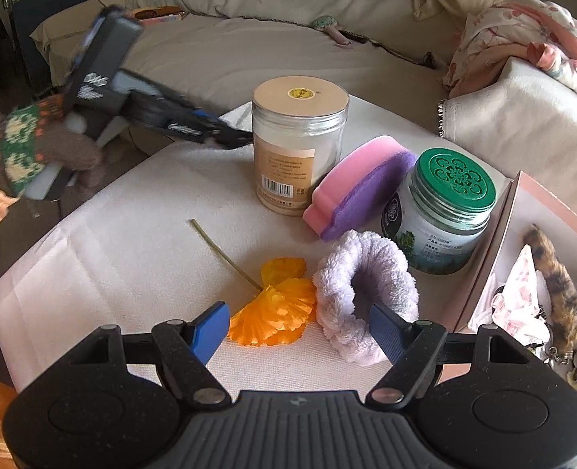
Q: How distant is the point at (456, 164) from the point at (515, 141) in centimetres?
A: 18.4
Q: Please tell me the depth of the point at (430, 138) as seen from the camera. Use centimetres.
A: 35.1
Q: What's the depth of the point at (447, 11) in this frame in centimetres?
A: 59.7
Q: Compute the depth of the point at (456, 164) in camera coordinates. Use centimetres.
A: 19.6
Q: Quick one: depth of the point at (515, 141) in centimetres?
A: 27.9
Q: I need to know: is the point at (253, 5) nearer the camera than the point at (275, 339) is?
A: No.
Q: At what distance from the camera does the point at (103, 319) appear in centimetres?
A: 19.7
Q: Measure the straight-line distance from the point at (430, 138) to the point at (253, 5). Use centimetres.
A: 106.6
